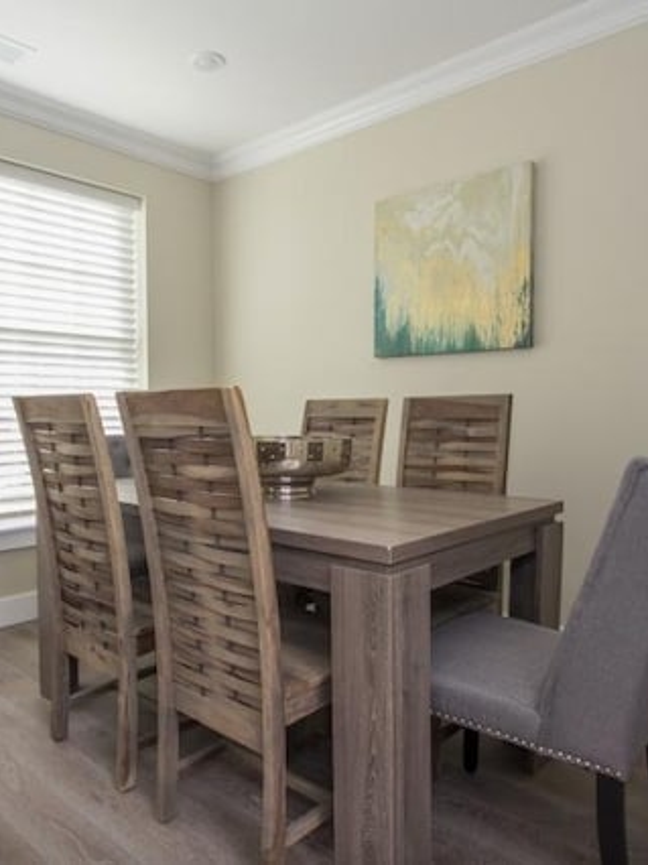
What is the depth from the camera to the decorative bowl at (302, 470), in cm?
207.0
